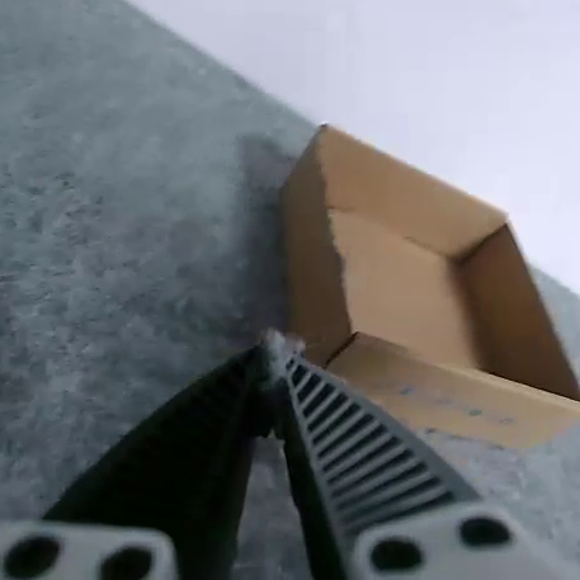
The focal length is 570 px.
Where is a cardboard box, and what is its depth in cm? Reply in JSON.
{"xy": [416, 303], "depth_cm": 35.2}
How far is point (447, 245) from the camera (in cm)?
39.5
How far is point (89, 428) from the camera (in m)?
0.194
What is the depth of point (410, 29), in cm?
38.0
